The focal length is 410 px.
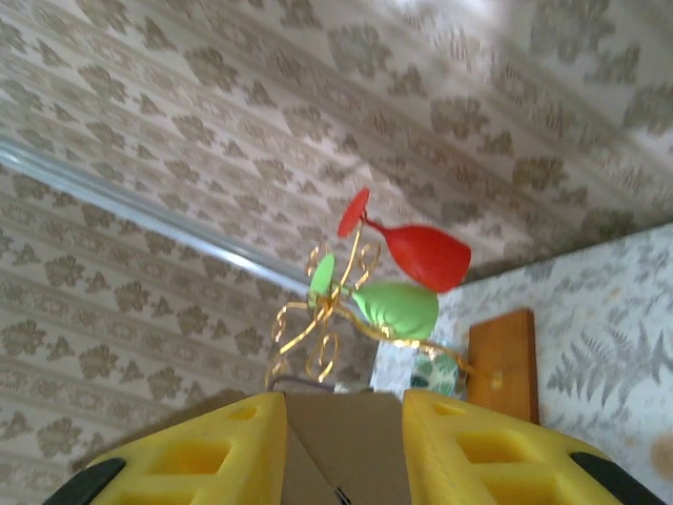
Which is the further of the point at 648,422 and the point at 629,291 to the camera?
the point at 629,291

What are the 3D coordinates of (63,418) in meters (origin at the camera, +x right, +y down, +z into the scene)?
(-0.514, 0.309, 0.756)

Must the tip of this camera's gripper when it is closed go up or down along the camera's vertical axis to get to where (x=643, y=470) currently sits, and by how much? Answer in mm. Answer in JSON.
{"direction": "down", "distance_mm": 191}

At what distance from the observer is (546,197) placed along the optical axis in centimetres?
54.7

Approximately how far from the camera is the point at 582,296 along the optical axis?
0.568 metres

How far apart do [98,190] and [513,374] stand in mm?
870

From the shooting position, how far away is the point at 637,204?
51.1cm

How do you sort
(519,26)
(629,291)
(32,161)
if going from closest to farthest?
(519,26) → (629,291) → (32,161)

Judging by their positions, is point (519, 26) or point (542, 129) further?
point (542, 129)

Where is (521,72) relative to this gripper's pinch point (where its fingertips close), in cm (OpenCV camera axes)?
(17.7, -21.2, 30.6)

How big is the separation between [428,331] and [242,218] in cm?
46.4

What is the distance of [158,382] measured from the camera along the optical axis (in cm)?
84.3

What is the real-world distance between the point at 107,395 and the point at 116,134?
0.498 m

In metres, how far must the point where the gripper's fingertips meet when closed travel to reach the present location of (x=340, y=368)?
0.970

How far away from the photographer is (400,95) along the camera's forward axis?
0.465m

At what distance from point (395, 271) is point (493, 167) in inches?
15.46

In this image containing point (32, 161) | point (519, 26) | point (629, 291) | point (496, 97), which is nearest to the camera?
point (519, 26)

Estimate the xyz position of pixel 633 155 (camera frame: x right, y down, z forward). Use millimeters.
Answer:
(326, -107, 449)

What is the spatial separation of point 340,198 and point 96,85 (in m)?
0.399

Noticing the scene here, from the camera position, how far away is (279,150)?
617 mm

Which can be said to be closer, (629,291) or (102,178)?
(629,291)

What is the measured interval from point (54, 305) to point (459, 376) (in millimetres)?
770

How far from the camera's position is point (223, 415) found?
3.05 inches

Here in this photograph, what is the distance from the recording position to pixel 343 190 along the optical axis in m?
0.666

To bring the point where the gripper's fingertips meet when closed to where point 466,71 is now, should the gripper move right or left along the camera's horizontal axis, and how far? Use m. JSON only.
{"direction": "right", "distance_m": 0.128}

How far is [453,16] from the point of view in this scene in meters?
0.369

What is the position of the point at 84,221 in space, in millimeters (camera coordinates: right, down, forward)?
(-540, -65, 862)
